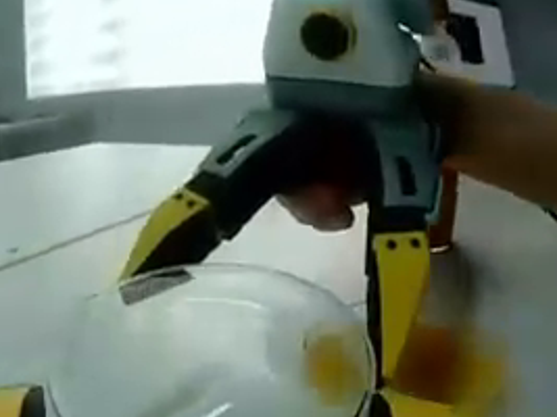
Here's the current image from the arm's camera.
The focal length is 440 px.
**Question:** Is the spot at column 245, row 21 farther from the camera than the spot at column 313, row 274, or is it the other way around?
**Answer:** the spot at column 245, row 21

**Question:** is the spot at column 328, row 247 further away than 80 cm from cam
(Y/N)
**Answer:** N

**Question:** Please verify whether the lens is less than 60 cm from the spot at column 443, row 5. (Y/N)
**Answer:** Y

